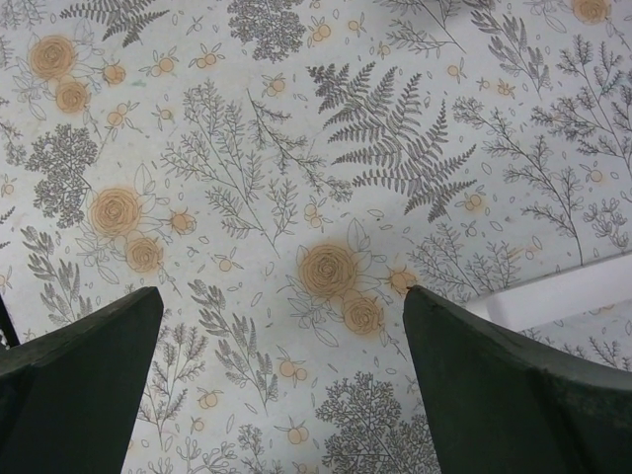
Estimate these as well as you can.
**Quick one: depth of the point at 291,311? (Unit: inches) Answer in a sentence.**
It's 12.5 in away.

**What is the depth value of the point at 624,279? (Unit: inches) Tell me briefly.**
12.2 in.

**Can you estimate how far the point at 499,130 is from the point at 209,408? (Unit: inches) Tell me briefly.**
Around 12.0 in.

